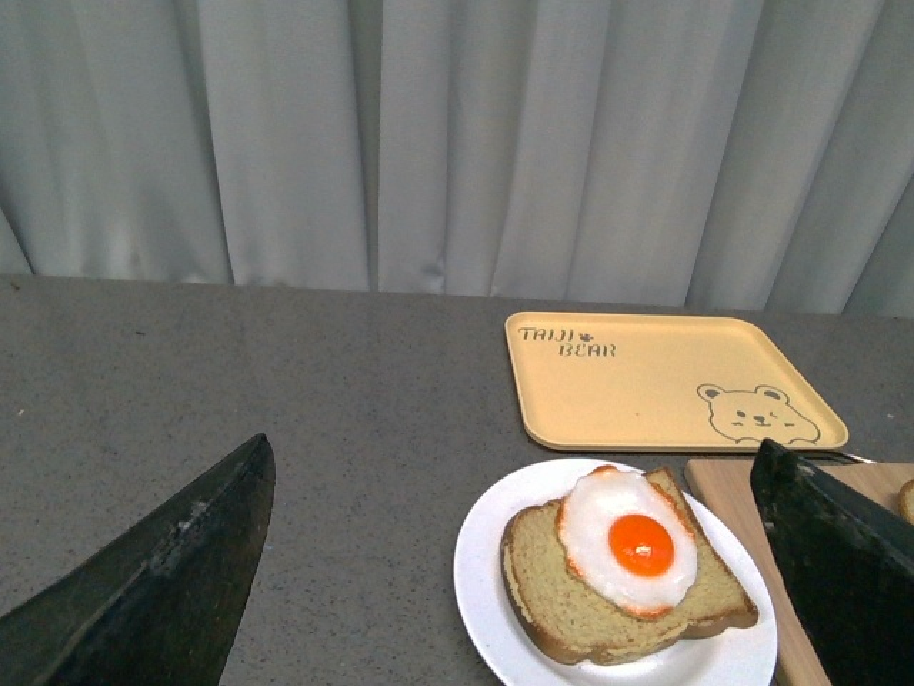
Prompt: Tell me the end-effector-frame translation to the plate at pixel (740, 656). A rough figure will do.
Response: Move the gripper 16 centimetres to the right, 25 centimetres down and 12 centimetres forward.

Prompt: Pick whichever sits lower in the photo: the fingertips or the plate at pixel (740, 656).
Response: In the photo, the plate at pixel (740, 656) appears lower than the fingertips.

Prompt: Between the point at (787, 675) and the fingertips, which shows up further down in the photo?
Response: In the photo, the point at (787, 675) appears further down.

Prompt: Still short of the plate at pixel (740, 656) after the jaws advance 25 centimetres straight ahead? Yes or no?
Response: No.

